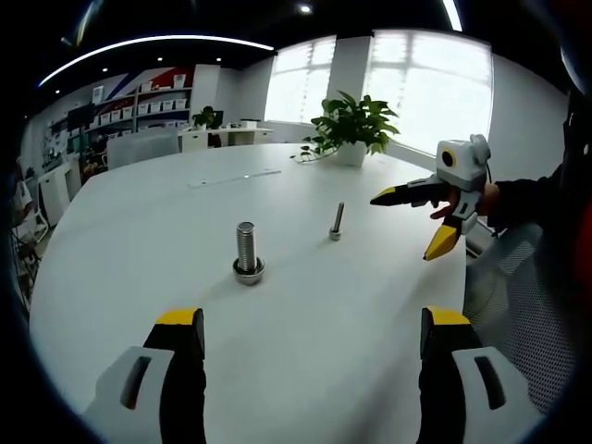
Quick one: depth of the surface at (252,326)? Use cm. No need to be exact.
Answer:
16 cm
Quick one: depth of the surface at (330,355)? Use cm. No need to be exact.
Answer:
14 cm
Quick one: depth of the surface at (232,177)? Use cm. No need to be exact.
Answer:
52 cm
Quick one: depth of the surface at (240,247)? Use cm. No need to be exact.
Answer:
19 cm
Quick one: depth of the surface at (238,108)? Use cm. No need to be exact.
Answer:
479 cm
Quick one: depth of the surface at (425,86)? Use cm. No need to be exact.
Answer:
162 cm
